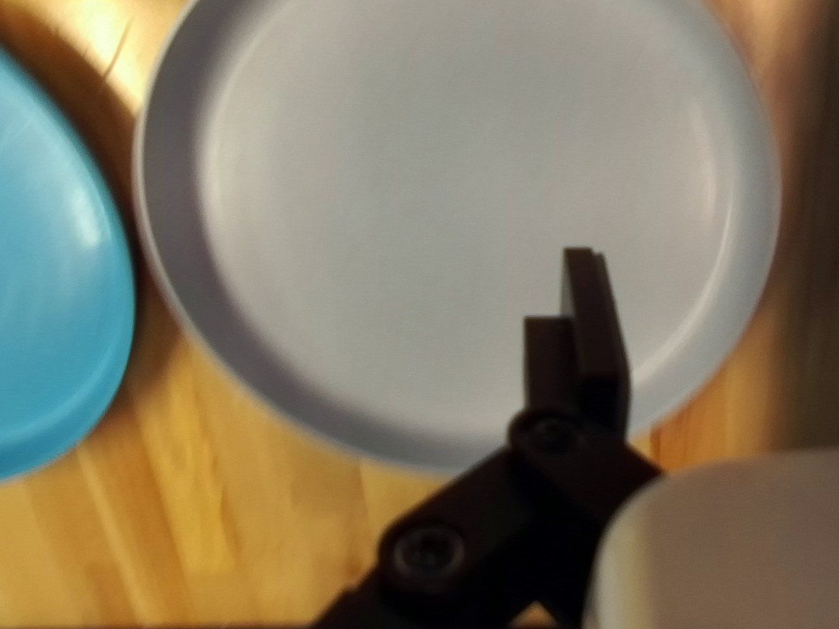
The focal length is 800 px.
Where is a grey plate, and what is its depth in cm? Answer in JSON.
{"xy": [464, 161], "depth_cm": 32.4}
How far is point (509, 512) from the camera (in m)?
0.099
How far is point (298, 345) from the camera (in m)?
0.362
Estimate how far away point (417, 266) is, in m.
0.344
